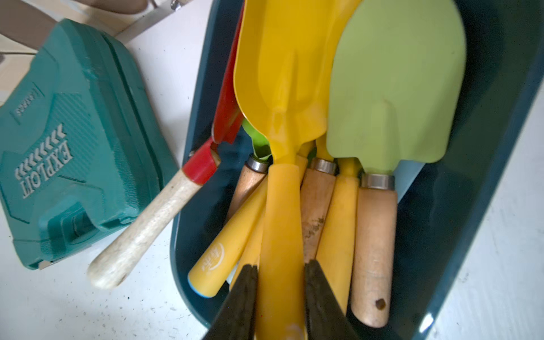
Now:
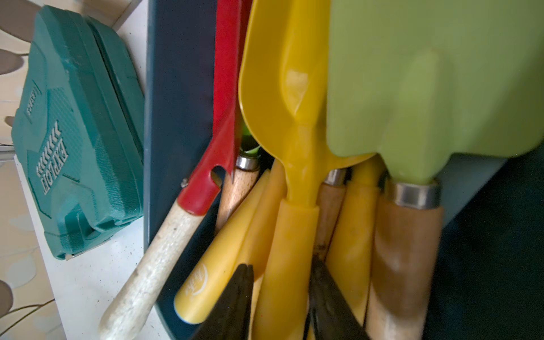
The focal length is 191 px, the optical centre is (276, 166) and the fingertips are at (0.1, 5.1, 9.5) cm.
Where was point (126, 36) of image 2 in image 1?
[135, 50]
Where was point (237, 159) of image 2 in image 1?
[252, 163]
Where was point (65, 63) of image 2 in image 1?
[87, 73]
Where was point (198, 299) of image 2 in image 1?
[214, 273]
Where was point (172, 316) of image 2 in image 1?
[193, 290]
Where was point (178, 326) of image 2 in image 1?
[197, 298]
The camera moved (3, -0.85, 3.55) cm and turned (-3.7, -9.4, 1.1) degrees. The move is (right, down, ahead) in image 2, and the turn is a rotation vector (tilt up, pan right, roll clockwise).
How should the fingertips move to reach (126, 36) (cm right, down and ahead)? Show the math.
Match in image 1: (135, 50)
Lens distortion: small
Without the rotation = (135, 50) rotated by (3.7, 9.4, -1.1) degrees = (172, 48)
Disparity in x = 172 - 126 = 46 px
Pixels from centre = 172 - 276 = -104 px
Depth = (focal length * move right - pixels from centre * move ahead) / disparity = (191 * 3 - (-104) * 3.55) / 46 = (573 - (-369.2)) / 46 = 942.2 / 46 = 20.5 cm
Right of the camera ≈ -16.2 cm
Down from the camera ≈ -13.1 cm
From the fingertips = (right, down, depth) - fingertips = (-16.2, -13.1, 20.5) - (0.1, 5.1, 9.5) = (-16.3, -18.2, 11.0) cm
Between the fingers? no
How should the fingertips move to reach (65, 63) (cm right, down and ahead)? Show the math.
Match in image 1: (87, 73)
Lens distortion: small
Without the rotation = (87, 73) rotated by (3.7, 9.4, -1.1) degrees = (135, 74)
Disparity in x = 135 - 65 = 70 px
Pixels from centre = 135 - 276 = -141 px
Depth = (focal length * move right - pixels from centre * move ahead) / disparity = (191 * 3 - (-141) * 3.55) / 70 = (573 - (-500.55)) / 70 = 1073.55 / 70 = 15.3 cm
Right of the camera ≈ -16.9 cm
Down from the camera ≈ -7.7 cm
From the fingertips = (right, down, depth) - fingertips = (-16.9, -7.7, 15.3) - (0.1, 5.1, 9.5) = (-17.0, -12.8, 5.8) cm
Between the fingers? no
